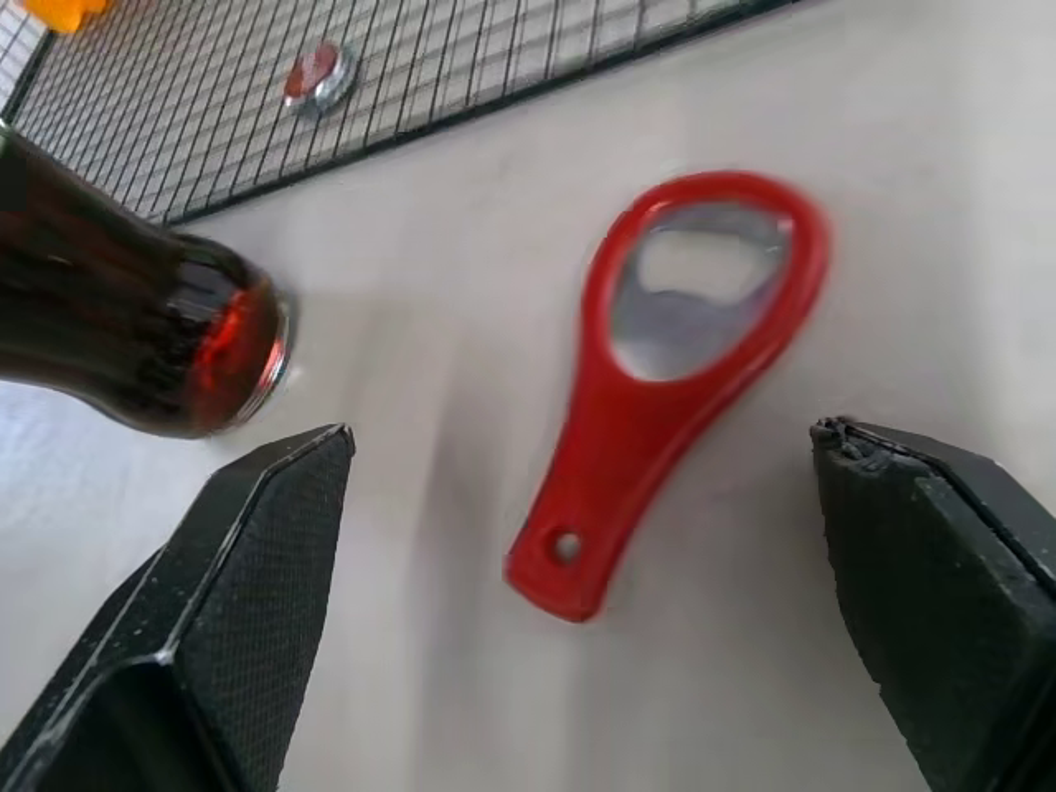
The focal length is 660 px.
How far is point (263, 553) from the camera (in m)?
0.069
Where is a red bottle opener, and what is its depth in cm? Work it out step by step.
Pixel: (677, 360)
Edge pixels: (508, 554), (773, 182)
Span in pixels = √((773 - 508)² + (554 - 182)²) = 457 px
Actual span ≈ 8.2 cm
Distance = focal length · actual span / span in pixels = 660 · 8.2 / 457 = 11.8 cm
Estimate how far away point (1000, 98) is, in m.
0.107
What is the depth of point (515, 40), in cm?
17.7
